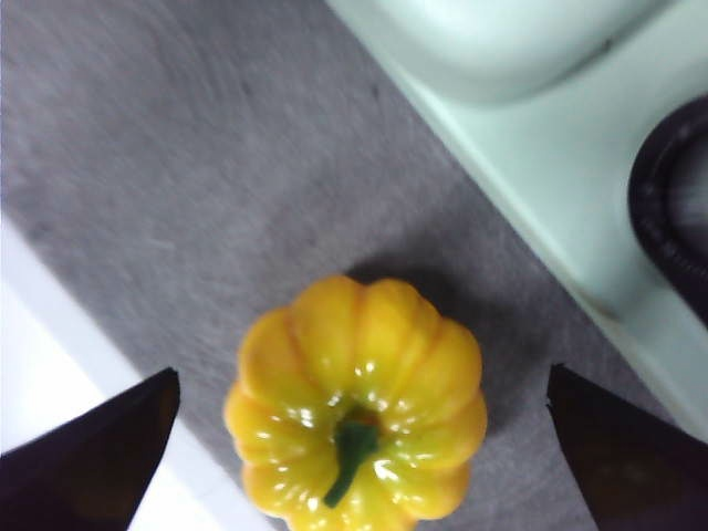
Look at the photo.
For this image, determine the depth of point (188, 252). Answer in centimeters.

Approximately 19.3 centimeters.

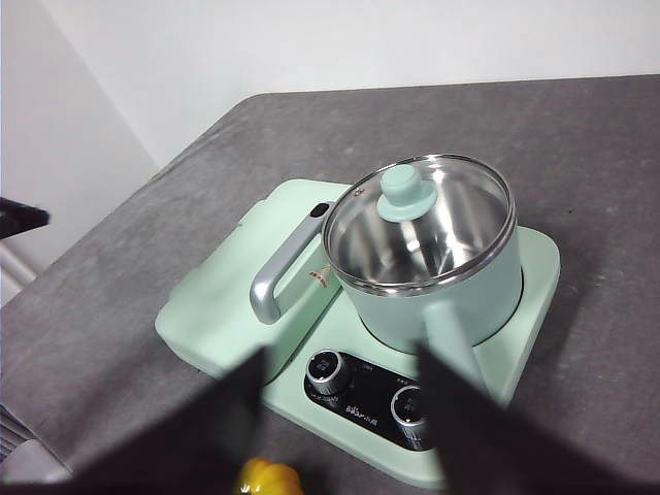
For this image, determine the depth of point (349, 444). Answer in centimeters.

Approximately 35.6 centimeters.

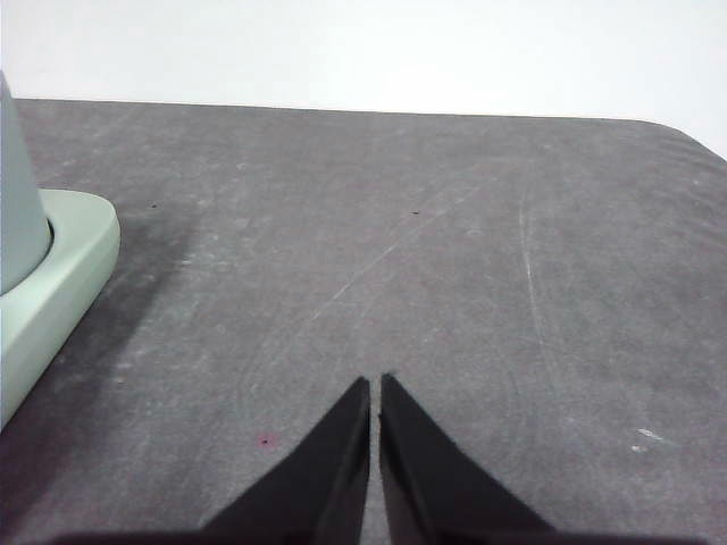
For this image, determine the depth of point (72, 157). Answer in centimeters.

Approximately 51.0 centimeters.

